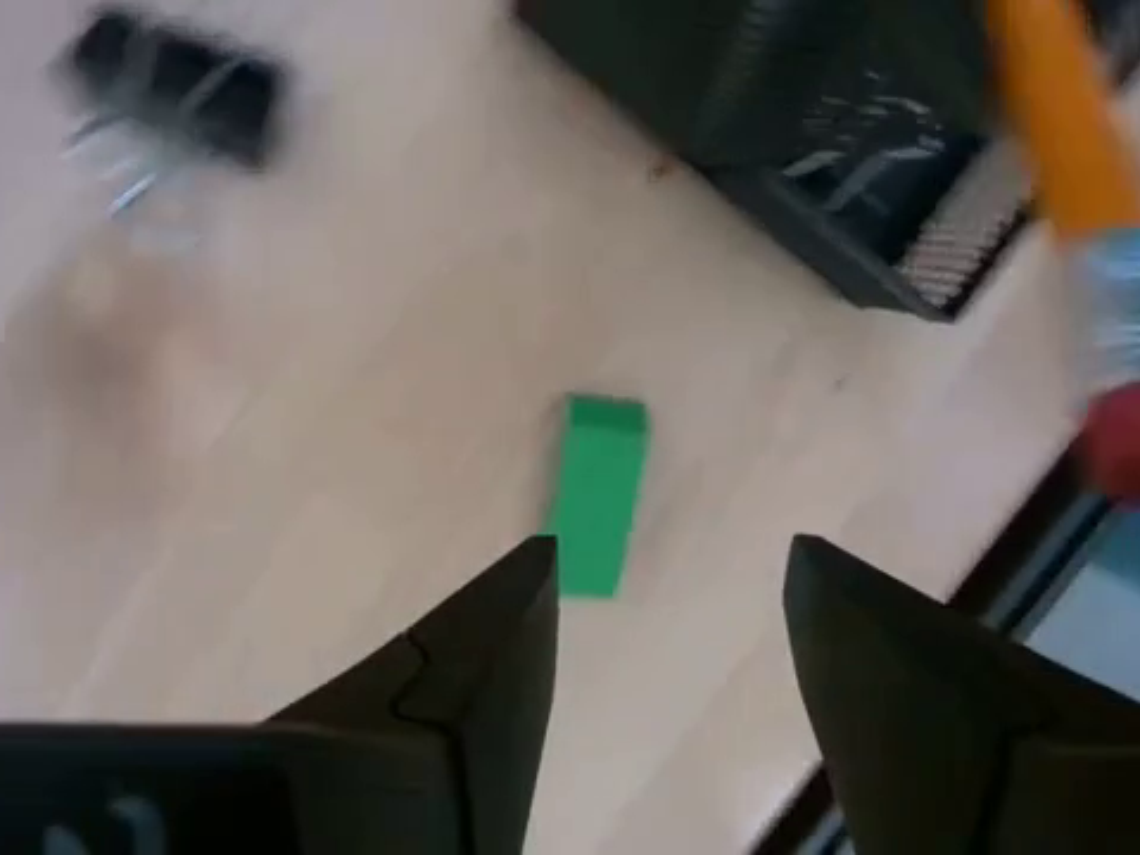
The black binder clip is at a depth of 142 mm.
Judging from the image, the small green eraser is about 49 mm long.
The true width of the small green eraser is 21 mm.
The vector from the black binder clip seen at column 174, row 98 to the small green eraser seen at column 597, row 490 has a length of 117 mm.
